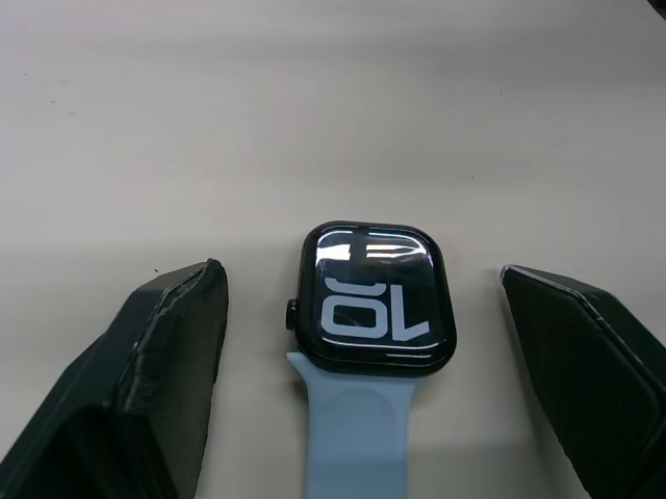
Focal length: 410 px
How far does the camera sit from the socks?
No socks in view, so I can't say.
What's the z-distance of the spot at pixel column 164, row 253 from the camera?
10.7 cm.
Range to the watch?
9.4 cm or so.
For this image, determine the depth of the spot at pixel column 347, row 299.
9.2 cm from the camera.
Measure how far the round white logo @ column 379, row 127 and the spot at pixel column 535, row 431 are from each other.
I'd need a view that shows the round white logo, and this one doesn't.
